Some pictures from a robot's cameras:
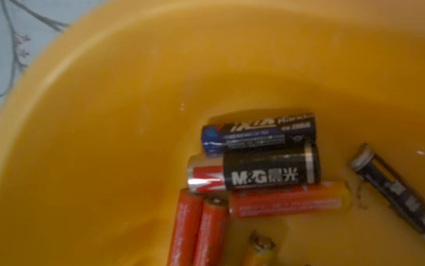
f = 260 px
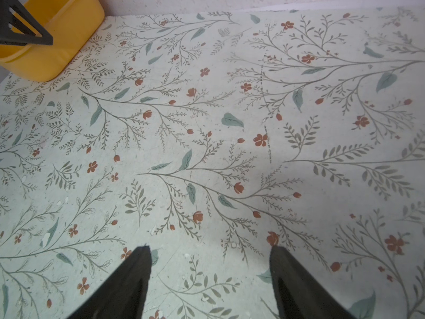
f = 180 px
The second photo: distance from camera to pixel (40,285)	21 cm
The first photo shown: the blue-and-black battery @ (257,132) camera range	9 cm
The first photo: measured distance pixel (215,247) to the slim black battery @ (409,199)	7 cm
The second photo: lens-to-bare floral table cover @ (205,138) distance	23 cm
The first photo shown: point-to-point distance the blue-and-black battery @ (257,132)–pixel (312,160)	2 cm
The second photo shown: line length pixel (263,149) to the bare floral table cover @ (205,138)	7 cm
